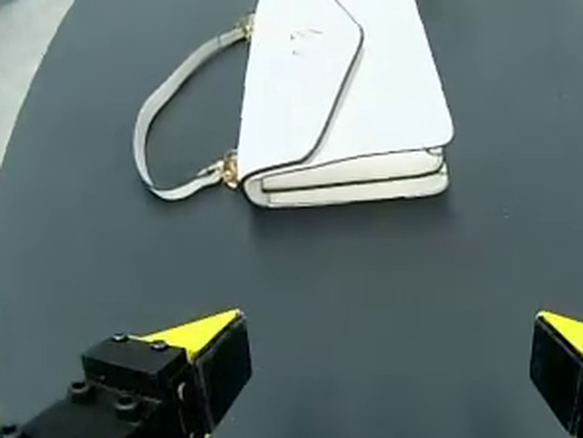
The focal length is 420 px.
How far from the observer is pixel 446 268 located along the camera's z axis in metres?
0.255

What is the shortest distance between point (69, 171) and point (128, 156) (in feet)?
0.226

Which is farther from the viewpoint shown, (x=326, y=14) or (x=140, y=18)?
(x=140, y=18)

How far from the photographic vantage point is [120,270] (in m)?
0.299

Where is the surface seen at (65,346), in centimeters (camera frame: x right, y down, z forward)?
(-18.2, 10.1, 28.2)

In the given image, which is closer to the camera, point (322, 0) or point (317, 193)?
point (317, 193)

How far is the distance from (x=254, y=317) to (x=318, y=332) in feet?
0.143

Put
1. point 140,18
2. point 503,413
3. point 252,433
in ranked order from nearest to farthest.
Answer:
point 503,413
point 252,433
point 140,18

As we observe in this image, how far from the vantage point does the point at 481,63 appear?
0.320 m

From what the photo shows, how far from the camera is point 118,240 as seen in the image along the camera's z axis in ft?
1.019

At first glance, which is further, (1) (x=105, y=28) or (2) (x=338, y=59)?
(1) (x=105, y=28)

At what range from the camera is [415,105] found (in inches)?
9.53

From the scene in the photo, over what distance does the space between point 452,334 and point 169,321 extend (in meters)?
0.187

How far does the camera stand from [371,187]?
26.2cm

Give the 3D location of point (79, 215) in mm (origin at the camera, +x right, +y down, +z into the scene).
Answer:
(-186, 1, 329)

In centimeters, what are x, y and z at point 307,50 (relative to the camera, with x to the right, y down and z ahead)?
(0.8, -11.9, 27.8)

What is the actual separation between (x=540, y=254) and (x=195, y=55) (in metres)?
0.347

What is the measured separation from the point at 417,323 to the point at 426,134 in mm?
116

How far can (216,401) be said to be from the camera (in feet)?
0.311

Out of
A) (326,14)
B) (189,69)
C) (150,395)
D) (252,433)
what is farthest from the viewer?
(189,69)

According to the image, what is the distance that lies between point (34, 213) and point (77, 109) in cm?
11.7

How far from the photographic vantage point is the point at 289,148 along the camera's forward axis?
0.809 feet

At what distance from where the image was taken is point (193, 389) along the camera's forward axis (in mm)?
82
